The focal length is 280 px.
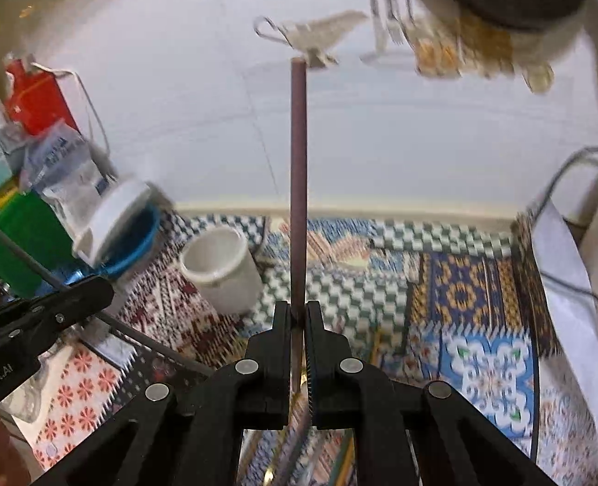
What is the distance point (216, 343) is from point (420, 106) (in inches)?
15.75

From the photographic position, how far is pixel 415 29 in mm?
228

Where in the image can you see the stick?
(298, 176)

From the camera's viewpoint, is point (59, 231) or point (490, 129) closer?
point (490, 129)

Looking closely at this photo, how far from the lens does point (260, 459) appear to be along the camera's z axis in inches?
9.31

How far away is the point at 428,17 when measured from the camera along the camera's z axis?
0.697 feet

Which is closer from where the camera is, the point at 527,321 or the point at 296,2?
the point at 296,2

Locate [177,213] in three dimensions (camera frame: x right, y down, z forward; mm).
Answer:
(-244, -58, 535)

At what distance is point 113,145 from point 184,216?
21.7 centimetres

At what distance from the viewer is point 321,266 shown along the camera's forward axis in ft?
1.346

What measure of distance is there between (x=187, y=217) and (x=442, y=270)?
459 millimetres

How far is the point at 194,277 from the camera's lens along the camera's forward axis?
318mm

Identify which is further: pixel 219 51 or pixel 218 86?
pixel 218 86

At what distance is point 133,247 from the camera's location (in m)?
0.458

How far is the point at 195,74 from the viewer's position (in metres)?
0.330

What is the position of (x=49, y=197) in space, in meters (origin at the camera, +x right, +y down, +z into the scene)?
(-0.403, -0.072, 0.323)

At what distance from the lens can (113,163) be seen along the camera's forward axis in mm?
498

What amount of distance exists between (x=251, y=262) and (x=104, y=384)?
1.003 feet
